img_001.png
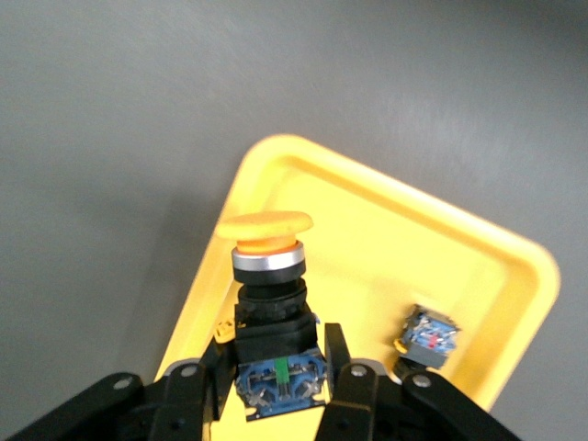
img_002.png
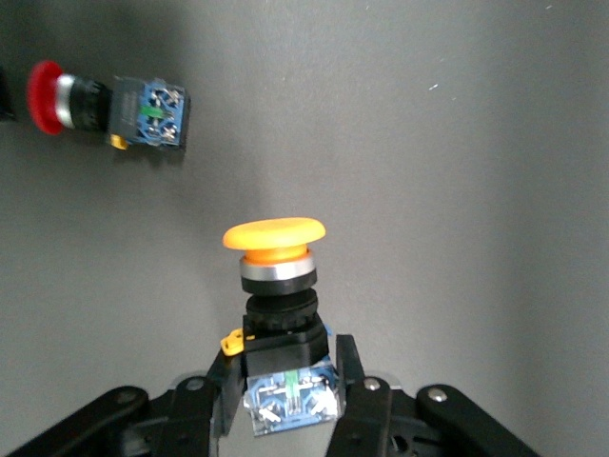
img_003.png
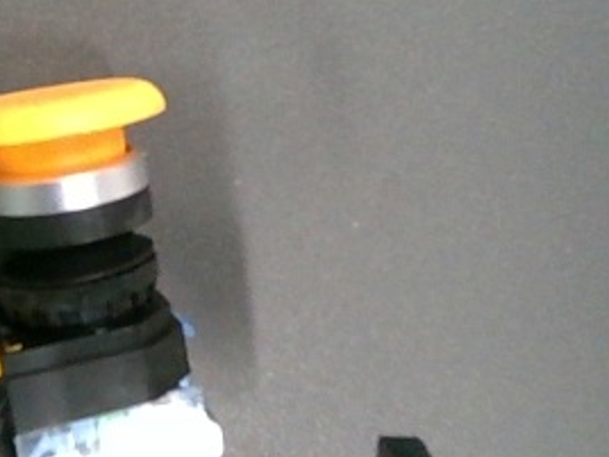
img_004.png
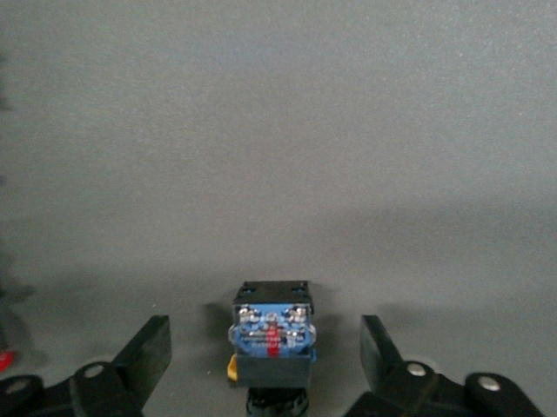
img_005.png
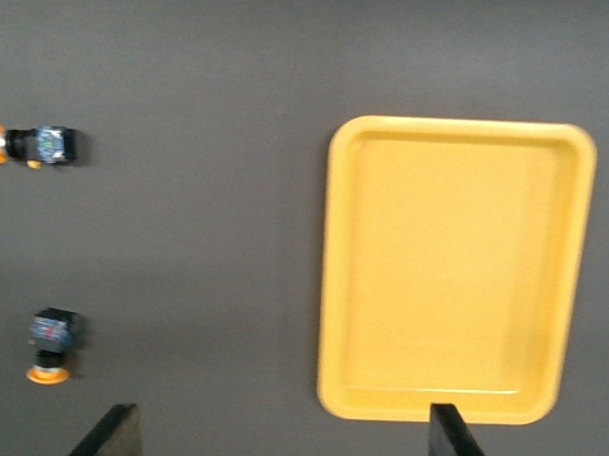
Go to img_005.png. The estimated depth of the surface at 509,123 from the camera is 48.7 cm.
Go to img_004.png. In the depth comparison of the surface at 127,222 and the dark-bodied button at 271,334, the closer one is the dark-bodied button at 271,334.
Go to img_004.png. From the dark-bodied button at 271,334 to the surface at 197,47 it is 13.3 cm.
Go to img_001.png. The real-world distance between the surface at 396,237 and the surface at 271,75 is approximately 17.0 cm.
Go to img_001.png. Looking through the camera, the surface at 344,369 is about 11.7 cm away.
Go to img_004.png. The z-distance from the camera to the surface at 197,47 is 15.4 cm.
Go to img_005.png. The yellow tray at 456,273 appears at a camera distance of 54.1 cm.
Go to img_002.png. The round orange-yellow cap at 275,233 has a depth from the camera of 13.1 cm.
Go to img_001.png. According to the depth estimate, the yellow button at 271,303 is 13.5 cm from the camera.
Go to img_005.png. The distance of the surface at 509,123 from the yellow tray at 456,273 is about 16.5 cm.
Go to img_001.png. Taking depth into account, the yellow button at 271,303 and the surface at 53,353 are 32.2 cm apart.
